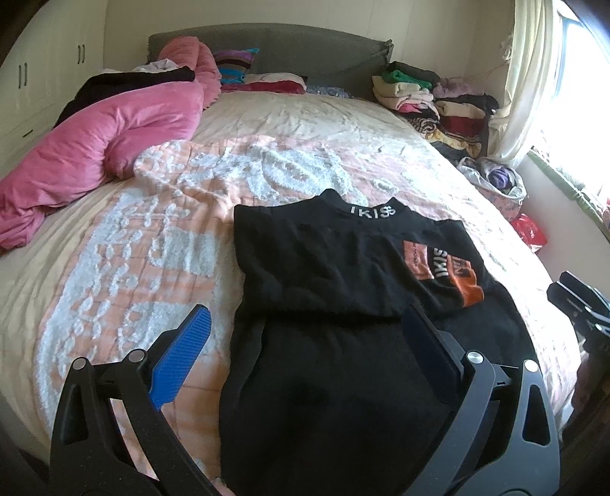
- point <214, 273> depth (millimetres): 257
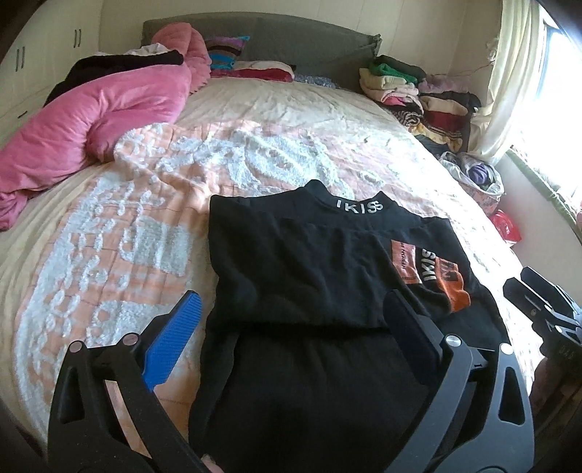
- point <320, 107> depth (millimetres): 876
